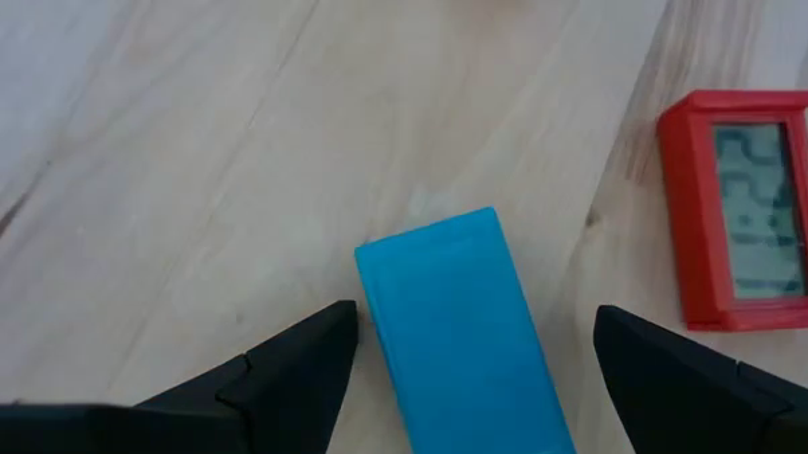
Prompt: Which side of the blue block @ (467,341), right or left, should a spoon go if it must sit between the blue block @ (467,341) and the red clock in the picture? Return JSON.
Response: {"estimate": "right"}

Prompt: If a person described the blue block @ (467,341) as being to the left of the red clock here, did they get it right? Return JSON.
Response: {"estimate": "yes"}

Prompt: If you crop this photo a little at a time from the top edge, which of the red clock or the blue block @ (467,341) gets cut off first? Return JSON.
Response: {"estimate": "the red clock"}

